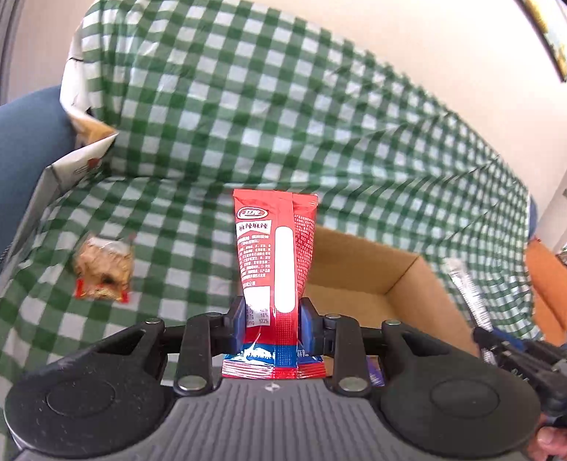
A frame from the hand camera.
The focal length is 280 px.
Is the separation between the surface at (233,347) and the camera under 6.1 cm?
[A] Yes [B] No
B
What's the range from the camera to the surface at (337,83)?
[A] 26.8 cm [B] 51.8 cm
B
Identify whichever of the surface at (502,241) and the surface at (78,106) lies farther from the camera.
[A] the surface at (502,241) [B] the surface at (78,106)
A
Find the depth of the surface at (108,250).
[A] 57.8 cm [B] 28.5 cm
B
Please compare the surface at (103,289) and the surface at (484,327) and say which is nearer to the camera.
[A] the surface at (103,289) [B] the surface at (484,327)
B
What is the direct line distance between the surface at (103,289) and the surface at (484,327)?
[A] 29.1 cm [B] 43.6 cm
B
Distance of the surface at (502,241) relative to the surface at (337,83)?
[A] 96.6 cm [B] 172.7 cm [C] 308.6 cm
A
